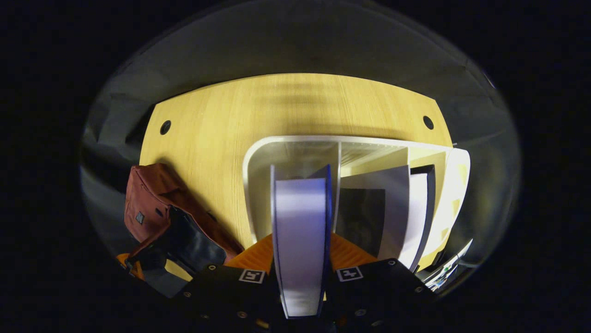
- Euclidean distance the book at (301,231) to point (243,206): 24 centimeters
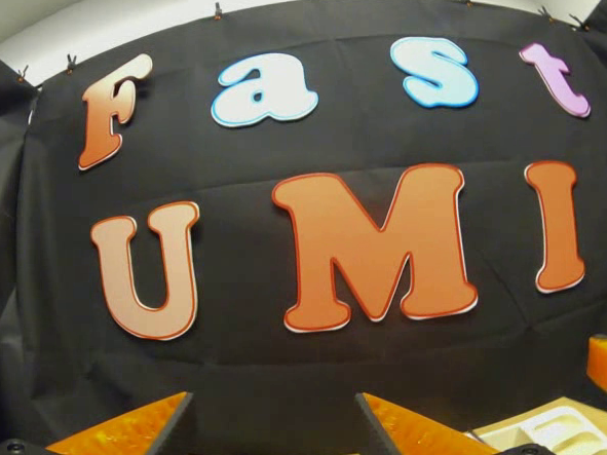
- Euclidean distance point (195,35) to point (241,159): 45 centimeters
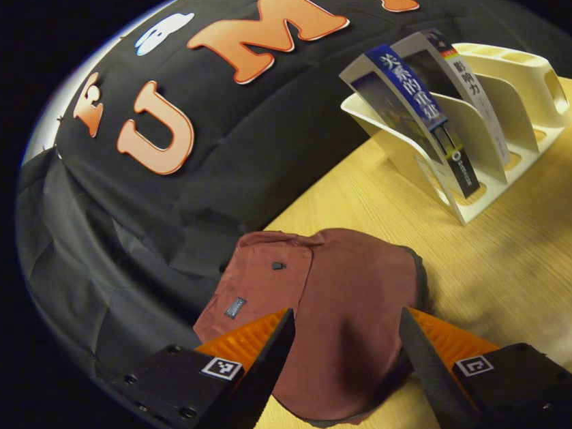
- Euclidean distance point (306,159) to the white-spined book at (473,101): 52 centimeters
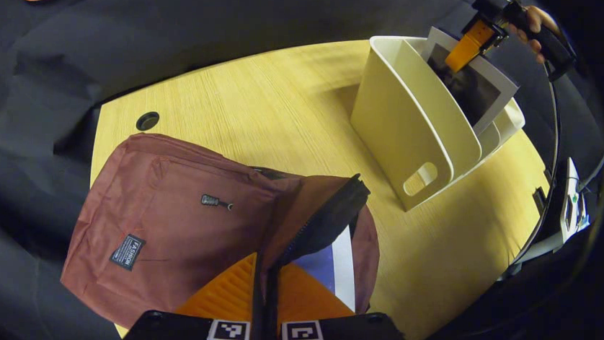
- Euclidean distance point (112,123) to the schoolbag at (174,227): 38 centimeters
